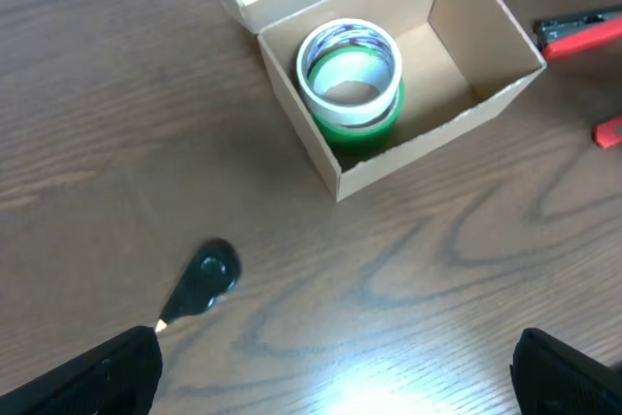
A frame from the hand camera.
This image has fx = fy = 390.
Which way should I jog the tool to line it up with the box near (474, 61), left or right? right
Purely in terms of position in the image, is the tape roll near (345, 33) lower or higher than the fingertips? higher
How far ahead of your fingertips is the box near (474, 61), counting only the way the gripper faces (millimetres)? 334 millimetres
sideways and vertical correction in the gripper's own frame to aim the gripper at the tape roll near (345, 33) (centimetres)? right: 1.1 centimetres, up: 6.6 centimetres
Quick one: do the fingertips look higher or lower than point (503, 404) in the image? higher
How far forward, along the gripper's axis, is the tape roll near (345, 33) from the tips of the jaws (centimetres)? 30.2 centimetres
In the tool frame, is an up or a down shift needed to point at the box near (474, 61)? up
